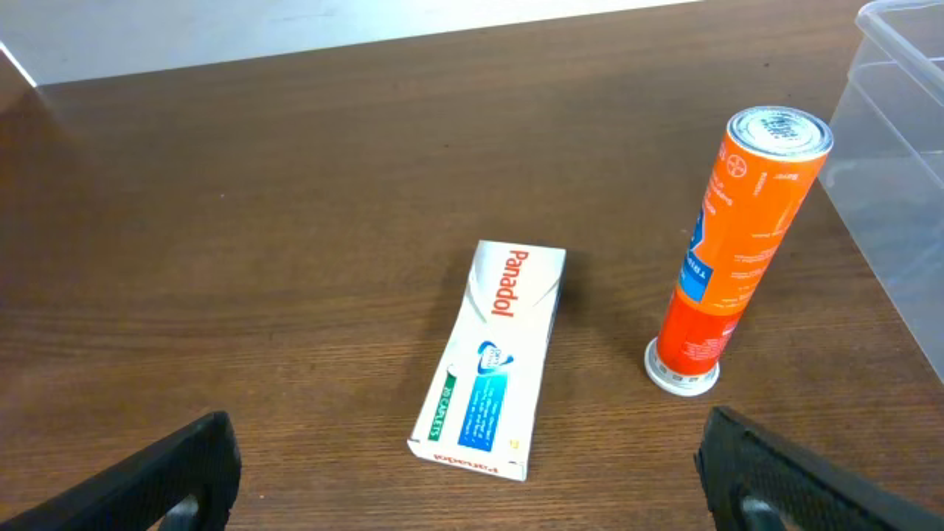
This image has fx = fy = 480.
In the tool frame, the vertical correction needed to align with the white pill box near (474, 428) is 3.1 inches down.
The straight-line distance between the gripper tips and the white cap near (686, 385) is 6.6 inches.
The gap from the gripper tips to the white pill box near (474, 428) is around 4.5 inches.
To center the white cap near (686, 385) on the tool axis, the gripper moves 4.0 inches right and 3.1 inches down.
